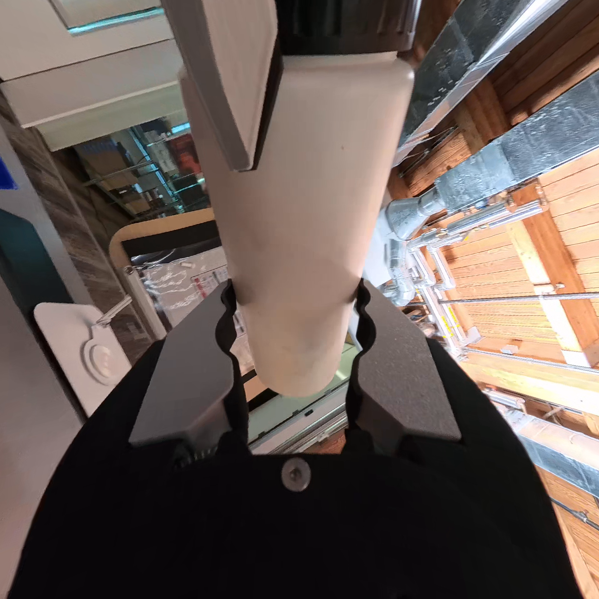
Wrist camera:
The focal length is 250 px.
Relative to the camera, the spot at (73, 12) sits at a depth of 208 centimetres.
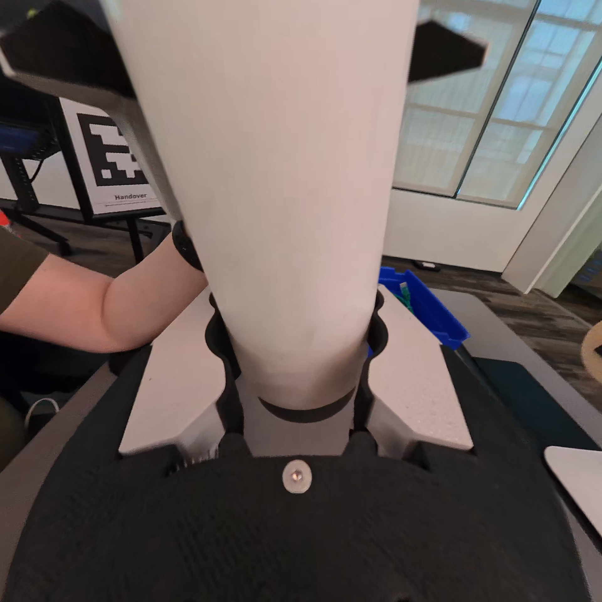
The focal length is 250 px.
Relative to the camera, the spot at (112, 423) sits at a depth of 6 centimetres.
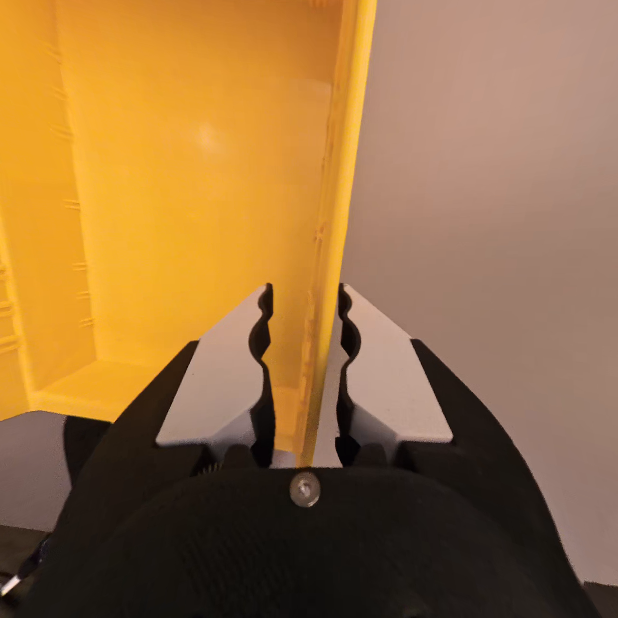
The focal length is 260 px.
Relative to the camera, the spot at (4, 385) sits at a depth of 16 centimetres.
